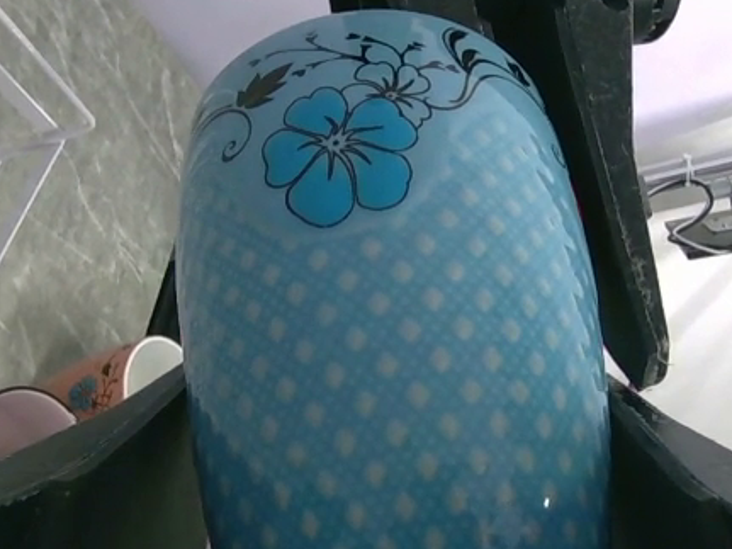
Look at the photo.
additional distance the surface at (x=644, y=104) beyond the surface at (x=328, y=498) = 78.9 centimeters
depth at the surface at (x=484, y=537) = 8.5 centimeters
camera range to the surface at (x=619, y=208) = 12.2 centimeters
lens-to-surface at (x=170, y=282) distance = 68.6 centimeters
